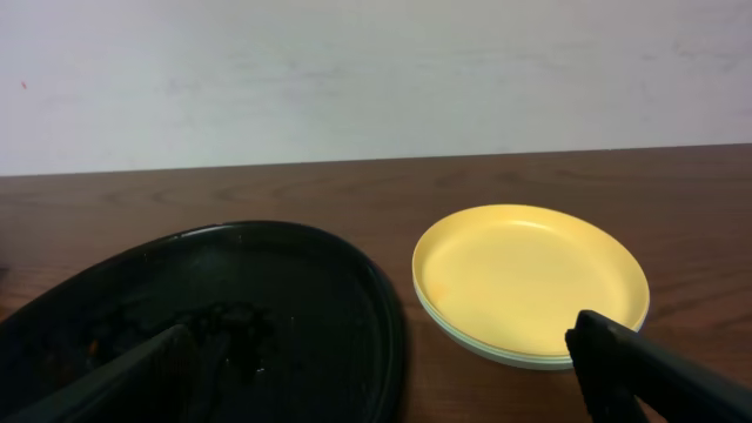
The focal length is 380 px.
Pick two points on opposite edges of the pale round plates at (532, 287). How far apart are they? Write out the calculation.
Actual size ≈ 17.3 cm
Opposite edges: (414, 287), (648, 287)
Size in the image = 648 - 414 = 234 px
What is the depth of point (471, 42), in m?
0.516
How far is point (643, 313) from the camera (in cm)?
25.6
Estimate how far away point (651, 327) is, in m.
0.290
